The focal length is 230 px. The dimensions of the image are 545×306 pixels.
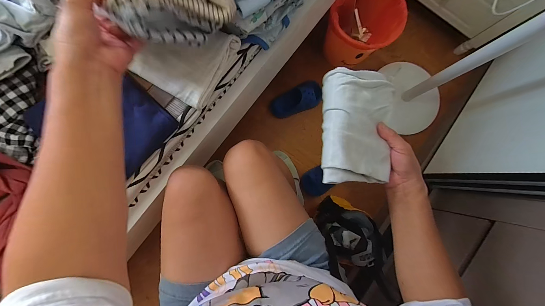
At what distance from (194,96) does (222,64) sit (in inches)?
3.01

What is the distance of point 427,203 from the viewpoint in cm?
36.6

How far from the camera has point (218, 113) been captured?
48.4 centimetres

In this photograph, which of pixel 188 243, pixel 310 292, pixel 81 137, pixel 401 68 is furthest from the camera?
pixel 401 68

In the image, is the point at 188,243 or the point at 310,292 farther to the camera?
the point at 188,243

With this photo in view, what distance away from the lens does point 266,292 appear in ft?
0.863

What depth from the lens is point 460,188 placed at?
663 millimetres

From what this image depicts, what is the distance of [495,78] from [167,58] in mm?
1037

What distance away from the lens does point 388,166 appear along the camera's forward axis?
37.6 cm

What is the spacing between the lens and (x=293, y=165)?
847 millimetres

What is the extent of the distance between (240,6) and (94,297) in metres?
0.402

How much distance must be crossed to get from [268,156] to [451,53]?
36.10 inches

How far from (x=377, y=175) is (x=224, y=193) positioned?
0.285 meters

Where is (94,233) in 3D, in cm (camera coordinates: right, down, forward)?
(-16.8, 7.6, 21.6)

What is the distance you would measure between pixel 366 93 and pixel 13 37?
0.549m

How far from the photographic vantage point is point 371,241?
66.9cm

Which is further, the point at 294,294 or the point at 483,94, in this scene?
the point at 483,94

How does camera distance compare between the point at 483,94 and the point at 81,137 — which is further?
the point at 483,94

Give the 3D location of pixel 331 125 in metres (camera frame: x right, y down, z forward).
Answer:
(0.088, -0.041, 0.342)

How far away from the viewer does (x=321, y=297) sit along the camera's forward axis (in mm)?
241

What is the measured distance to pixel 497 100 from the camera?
2.567ft

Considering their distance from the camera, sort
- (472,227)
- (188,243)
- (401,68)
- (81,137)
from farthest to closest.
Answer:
(401,68) > (472,227) > (188,243) > (81,137)

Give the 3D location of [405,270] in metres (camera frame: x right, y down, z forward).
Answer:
(0.213, 0.189, 0.367)
